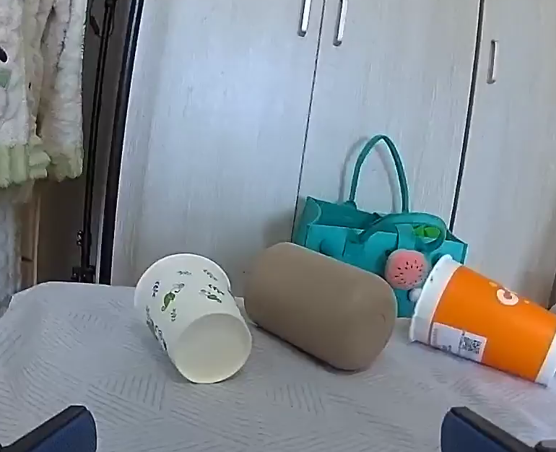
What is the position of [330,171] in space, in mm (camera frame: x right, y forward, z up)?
(100, 1031, 106)

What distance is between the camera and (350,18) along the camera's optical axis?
38.84 inches

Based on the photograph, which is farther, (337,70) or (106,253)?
(337,70)

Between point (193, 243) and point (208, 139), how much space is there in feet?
0.64

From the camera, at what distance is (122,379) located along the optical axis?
0.31 metres

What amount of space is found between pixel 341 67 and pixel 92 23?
1.944 ft

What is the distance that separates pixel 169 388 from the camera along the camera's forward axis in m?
0.31

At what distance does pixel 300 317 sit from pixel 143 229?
2.114 ft

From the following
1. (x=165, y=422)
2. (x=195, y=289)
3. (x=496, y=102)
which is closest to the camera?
(x=165, y=422)

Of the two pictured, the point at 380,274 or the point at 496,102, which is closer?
the point at 380,274

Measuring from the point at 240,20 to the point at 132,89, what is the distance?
23.3 centimetres

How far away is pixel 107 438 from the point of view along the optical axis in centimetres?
24.7

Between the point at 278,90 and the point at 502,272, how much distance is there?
0.65 m

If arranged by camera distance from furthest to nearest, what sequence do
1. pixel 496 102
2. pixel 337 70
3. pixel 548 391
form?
pixel 496 102, pixel 337 70, pixel 548 391

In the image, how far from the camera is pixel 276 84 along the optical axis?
98.0cm

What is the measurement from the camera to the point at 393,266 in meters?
0.84

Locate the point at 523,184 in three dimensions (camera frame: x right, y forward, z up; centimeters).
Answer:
(55.7, 113.4, 10.5)

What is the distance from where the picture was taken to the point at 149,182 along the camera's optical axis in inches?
37.82

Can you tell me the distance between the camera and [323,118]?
3.313 ft

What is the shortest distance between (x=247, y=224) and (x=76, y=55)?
44.1cm

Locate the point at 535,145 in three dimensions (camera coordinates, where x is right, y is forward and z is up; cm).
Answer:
(58.6, 112.5, 19.5)

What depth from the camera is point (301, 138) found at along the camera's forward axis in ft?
3.31

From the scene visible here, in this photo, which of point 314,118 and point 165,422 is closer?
point 165,422
